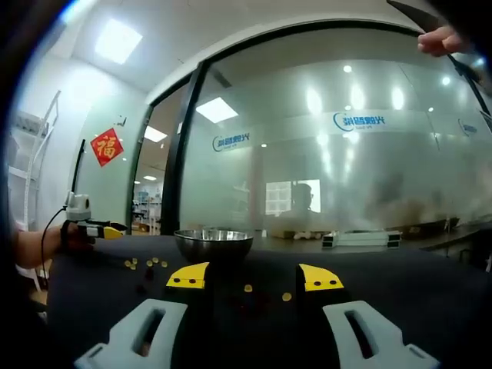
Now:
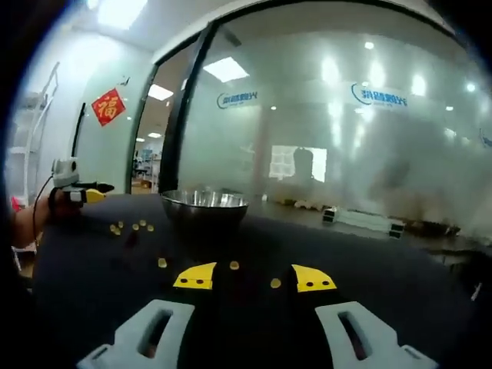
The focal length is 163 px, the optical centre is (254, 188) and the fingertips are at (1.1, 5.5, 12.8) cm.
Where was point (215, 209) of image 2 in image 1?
[223, 243]
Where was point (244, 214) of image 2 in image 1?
[249, 246]
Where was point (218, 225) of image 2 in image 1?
[226, 258]
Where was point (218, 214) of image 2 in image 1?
[226, 248]
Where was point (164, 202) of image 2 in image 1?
[178, 239]
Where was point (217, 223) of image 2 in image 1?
[226, 256]
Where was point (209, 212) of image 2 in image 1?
[218, 246]
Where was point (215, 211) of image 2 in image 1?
[223, 244]
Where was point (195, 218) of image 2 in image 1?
[206, 253]
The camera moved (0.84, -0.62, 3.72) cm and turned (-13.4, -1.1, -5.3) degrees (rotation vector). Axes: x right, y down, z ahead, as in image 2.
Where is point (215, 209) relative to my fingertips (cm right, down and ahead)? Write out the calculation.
Same point in image 1: (223, 243)
Lens distortion: too large to triangulate
Estimated depth ~ 27.5 cm
Right of the camera = (x - centre x) * depth / focal length = (215 - 254) * 27.5 / 163 = -6.6 cm
Down from the camera = (y - centre y) * depth / focal length = (209 - 188) * 27.5 / 163 = 3.5 cm
Offset = (right, down, depth) - fingertips = (-6.6, 3.5, 27.5) - (1.1, 5.5, 12.8) = (-7.7, -2.0, 14.7) cm
If I closed now, would that point be between the fingertips? no
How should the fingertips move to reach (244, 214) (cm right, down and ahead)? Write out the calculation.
Same point in image 1: (249, 246)
Lens distortion: small
Without the rotation = (249, 246) rotated by (13.4, 1.1, 5.3) degrees = (249, 205)
Disparity in y = 205 - 214 = -9 px, too small to triangulate
Estimated depth ~ 34.4 cm
Right of the camera = (x - centre x) * depth / focal length = (244 - 254) * 34.4 / 163 = -2.1 cm
Down from the camera = (y - centre y) * depth / focal length = (214 - 188) * 34.4 / 163 = 5.5 cm
Offset = (right, down, depth) - fingertips = (-2.1, 5.5, 34.4) - (1.1, 5.5, 12.8) = (-3.2, 0.0, 21.6) cm
If I closed now, would that point be between the fingertips? no
